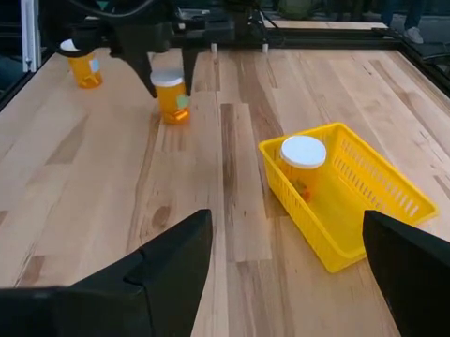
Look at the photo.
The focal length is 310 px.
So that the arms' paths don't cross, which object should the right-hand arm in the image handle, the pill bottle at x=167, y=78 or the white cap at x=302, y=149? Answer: the white cap
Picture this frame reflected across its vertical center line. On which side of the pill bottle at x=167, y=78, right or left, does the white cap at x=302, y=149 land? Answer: left
